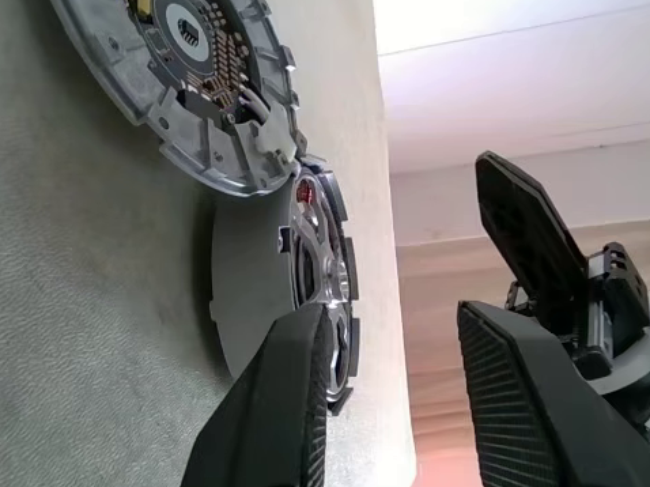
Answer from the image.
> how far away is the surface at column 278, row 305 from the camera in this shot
15.4 centimetres.
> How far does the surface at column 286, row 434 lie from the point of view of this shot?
6.6 centimetres.
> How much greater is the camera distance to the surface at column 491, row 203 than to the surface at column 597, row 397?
15.6 centimetres.
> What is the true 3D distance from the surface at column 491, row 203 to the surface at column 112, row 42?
16.3 centimetres.
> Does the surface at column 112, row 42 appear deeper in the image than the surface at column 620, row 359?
No.
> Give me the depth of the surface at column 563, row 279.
21.7 centimetres.
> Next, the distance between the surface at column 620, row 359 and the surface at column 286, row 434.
20.3 centimetres.
